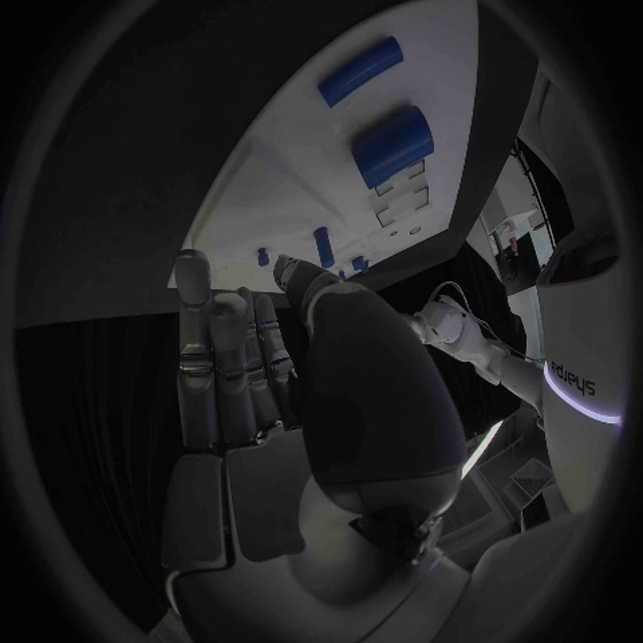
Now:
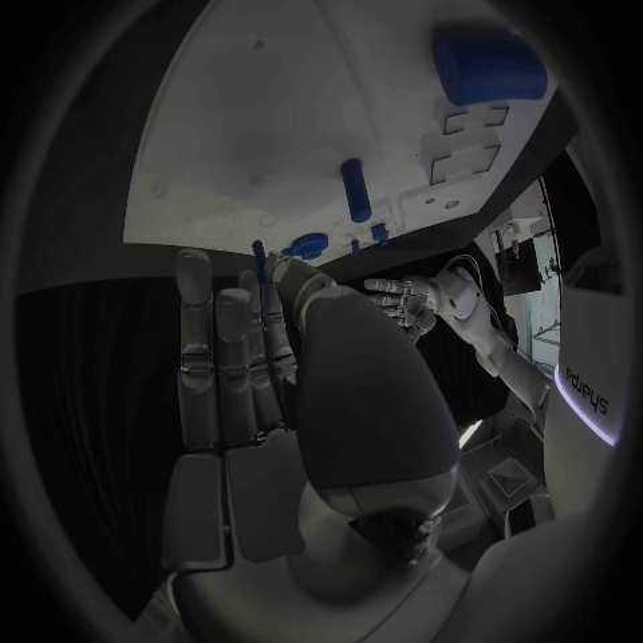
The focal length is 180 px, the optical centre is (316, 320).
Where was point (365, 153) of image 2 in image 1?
[328, 221]
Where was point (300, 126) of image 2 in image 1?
[278, 219]
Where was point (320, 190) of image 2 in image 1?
[301, 248]
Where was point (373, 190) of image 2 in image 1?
[342, 239]
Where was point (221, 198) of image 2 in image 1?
[233, 262]
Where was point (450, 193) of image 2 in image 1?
[408, 224]
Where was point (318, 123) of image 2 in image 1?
[289, 215]
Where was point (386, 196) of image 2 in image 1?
[357, 237]
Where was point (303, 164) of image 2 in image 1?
[285, 237]
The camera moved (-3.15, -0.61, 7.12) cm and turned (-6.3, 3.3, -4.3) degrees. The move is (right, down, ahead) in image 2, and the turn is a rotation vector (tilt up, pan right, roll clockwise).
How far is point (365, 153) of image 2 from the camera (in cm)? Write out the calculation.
Same point in image 1: (328, 221)
Lens distortion: too large to triangulate
Estimated depth ≈ 12.3 cm
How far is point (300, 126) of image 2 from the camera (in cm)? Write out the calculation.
Same point in image 1: (278, 219)
Lens distortion: too large to triangulate
Estimated depth ≈ 8.9 cm
